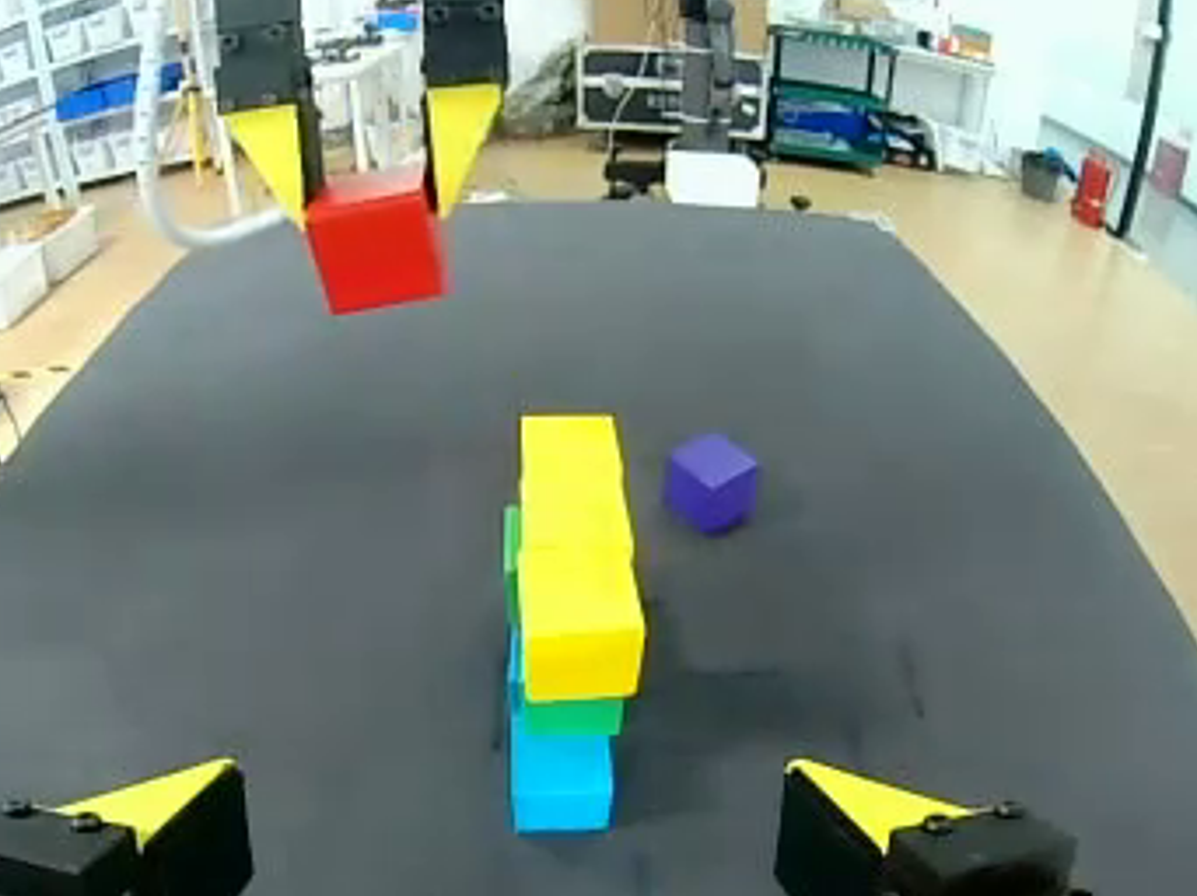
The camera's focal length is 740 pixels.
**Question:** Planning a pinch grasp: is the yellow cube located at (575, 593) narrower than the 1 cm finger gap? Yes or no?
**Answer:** no

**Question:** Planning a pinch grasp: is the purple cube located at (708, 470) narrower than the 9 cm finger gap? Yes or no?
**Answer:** yes

